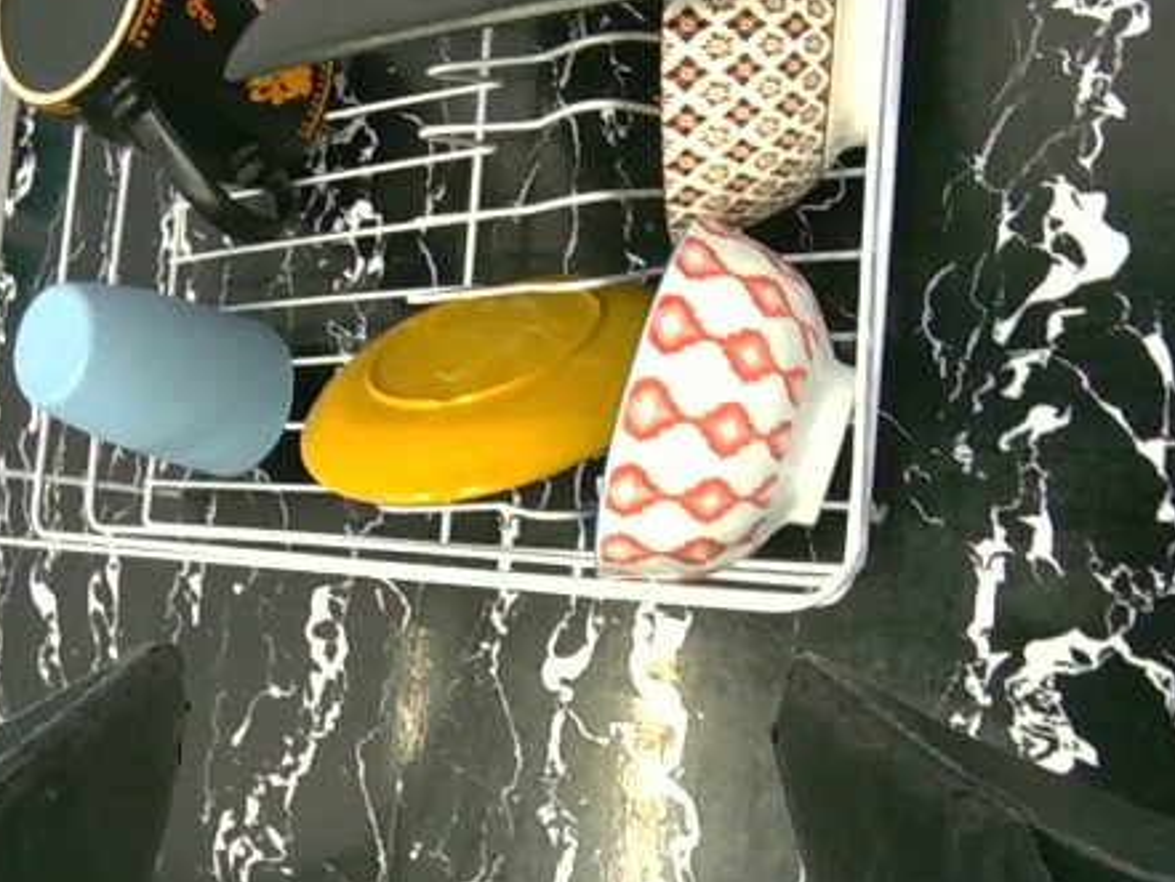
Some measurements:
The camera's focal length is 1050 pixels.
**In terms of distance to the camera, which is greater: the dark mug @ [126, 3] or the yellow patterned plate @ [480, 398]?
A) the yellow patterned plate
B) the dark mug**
B)

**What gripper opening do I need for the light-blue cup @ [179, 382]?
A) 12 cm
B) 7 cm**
B)

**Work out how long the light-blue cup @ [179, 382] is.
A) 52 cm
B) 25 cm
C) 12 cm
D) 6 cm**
C)

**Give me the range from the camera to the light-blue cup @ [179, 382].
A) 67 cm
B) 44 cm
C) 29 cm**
B)

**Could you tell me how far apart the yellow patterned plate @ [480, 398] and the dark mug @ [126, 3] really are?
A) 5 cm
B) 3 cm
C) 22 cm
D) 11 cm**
C)

